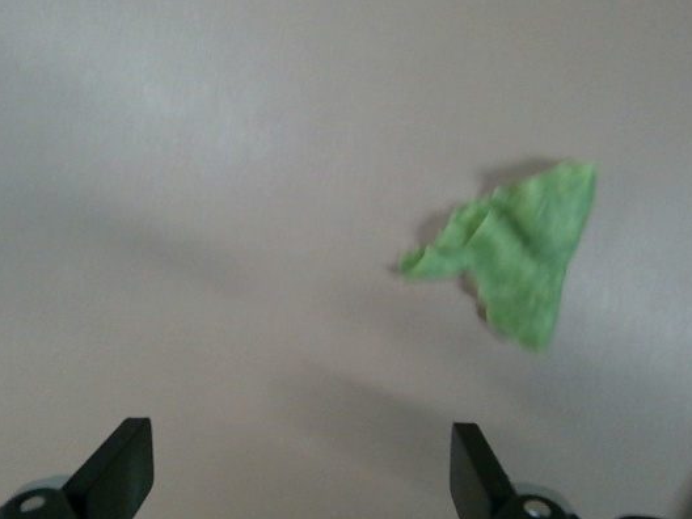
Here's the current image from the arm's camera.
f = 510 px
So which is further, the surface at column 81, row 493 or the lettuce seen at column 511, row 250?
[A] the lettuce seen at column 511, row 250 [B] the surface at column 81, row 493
[A]
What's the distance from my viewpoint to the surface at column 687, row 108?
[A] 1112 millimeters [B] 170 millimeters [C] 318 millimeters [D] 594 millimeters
[C]
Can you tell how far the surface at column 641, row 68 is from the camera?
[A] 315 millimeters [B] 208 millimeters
[A]
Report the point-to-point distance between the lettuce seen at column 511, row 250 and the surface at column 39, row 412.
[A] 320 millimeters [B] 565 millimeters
[A]
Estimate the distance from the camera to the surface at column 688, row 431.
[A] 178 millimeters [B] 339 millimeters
[B]
